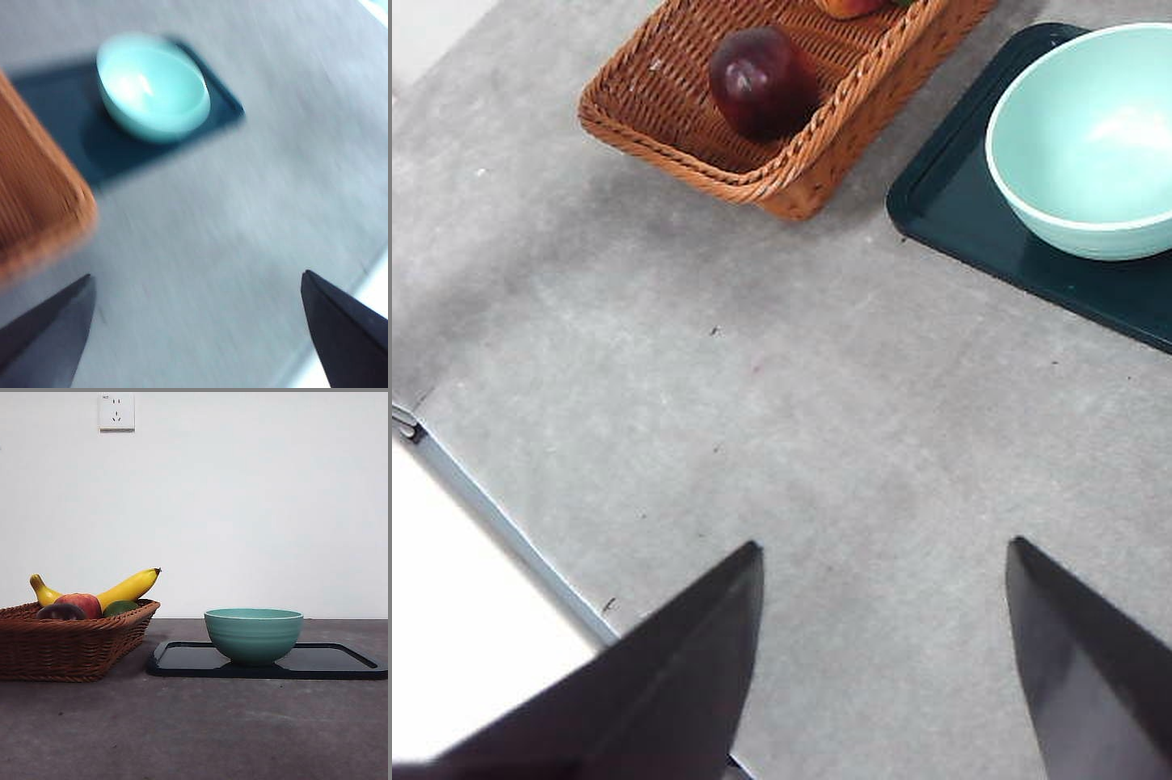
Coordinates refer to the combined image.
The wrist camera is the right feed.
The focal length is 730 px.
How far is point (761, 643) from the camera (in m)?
0.33
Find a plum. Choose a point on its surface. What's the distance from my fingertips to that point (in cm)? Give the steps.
Where the fingertips would meet: at (887, 563), depth ≈ 12.3 cm
Plum: at (764, 81), depth ≈ 44.1 cm
Ahead = object depth − fingertip depth = 44.1 − 12.3 = 31.8 cm
Right of the fingertips ≈ -7.1 cm
Down from the fingertips ≈ -21.3 cm
Total distance = √(ahead² + right² + down²) = √(31.8² + (-7.1)² + (-21.3)²) = 38.9 cm
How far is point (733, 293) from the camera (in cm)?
43.6
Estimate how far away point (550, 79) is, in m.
0.61
